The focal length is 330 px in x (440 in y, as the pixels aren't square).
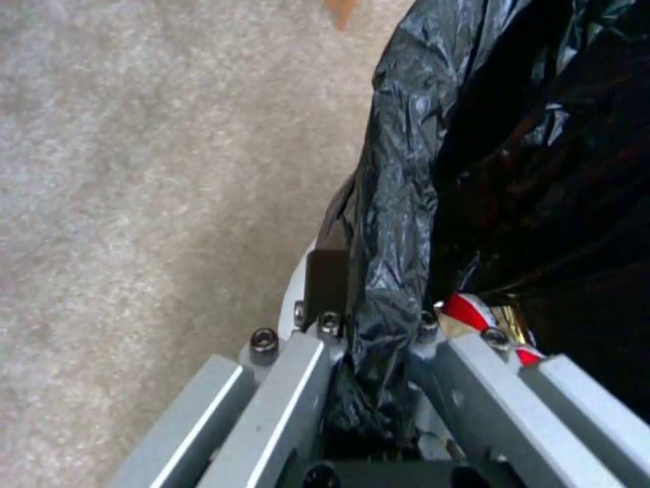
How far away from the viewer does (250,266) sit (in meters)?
0.351

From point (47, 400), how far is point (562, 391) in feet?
1.158

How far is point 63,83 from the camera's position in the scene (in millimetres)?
303

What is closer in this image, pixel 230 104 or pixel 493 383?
pixel 493 383

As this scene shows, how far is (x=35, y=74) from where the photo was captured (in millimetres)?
295

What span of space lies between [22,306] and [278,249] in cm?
22.4

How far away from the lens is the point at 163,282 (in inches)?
12.55

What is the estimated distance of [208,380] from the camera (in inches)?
3.12

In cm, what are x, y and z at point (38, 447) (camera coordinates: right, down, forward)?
(-23.1, 12.4, 26.7)

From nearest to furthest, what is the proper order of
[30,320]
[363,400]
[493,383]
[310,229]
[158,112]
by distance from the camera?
1. [493,383]
2. [363,400]
3. [30,320]
4. [158,112]
5. [310,229]

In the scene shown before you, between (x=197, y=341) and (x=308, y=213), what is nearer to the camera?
(x=197, y=341)

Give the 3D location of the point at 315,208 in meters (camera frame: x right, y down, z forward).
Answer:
(-0.010, -0.031, 0.389)

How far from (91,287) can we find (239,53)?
234 millimetres

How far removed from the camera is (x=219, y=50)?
364mm

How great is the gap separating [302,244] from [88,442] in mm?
238

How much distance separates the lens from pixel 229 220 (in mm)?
347

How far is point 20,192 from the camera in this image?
0.280 metres
